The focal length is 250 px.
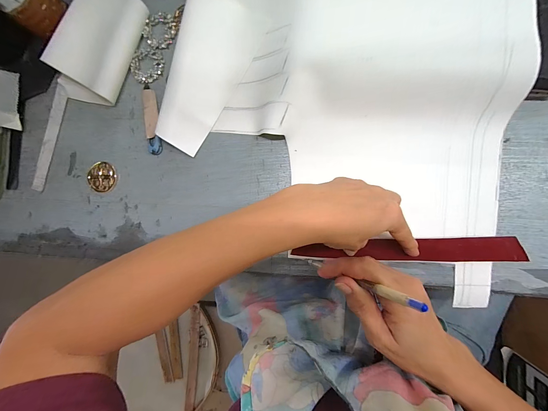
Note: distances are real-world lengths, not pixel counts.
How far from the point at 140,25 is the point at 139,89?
0.087 meters

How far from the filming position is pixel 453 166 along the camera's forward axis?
0.967 feet

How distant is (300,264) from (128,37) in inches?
15.73

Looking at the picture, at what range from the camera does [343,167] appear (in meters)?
0.328

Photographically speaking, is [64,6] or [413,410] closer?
[413,410]

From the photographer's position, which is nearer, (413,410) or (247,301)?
(413,410)

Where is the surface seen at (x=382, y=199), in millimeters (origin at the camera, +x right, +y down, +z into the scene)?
(102, -5, 231)

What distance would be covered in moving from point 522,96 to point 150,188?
460 mm

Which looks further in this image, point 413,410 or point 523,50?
point 523,50

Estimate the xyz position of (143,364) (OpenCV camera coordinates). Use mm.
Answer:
(-318, 386, 596)

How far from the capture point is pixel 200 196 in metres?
0.343

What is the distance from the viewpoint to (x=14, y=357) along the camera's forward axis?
0.161 metres

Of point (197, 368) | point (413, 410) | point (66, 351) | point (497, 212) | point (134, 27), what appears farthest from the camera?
point (197, 368)

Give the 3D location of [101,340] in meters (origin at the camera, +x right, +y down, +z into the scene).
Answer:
(-0.119, 0.093, 0.168)

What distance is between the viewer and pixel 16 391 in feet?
0.472

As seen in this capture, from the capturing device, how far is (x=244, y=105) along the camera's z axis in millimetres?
328

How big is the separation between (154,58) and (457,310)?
59.9 cm

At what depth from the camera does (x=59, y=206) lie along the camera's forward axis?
378mm

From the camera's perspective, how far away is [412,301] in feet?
0.612

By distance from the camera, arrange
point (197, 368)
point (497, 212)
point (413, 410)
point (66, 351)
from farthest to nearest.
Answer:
point (197, 368)
point (497, 212)
point (413, 410)
point (66, 351)

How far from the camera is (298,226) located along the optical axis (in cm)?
18.9

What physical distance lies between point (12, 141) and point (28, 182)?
6.9 centimetres

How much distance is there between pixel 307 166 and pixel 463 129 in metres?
0.186
